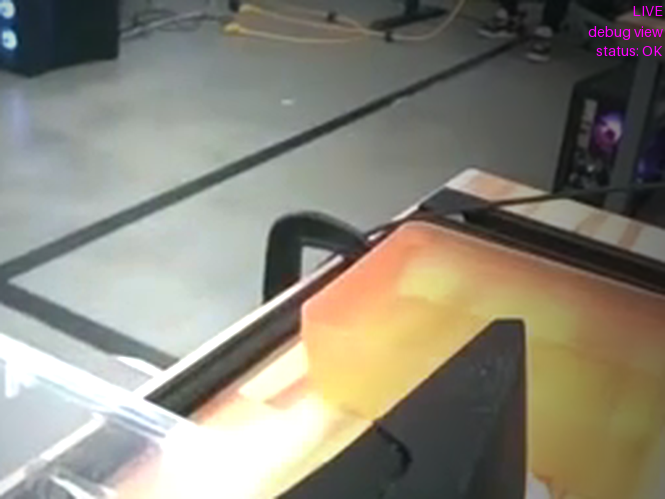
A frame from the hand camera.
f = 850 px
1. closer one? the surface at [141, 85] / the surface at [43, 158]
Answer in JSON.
{"answer": "surface at [43, 158]"}
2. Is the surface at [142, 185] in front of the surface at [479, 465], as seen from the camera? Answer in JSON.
{"answer": false}
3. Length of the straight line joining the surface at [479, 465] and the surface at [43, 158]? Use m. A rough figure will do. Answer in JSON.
{"answer_m": 3.2}
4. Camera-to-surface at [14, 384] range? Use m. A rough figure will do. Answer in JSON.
{"answer_m": 0.4}
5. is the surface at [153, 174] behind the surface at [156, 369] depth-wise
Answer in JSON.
{"answer": true}
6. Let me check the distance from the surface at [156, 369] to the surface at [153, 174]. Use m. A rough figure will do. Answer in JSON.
{"answer_m": 1.1}
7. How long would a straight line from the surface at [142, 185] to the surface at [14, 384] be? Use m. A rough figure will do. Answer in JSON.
{"answer_m": 2.6}
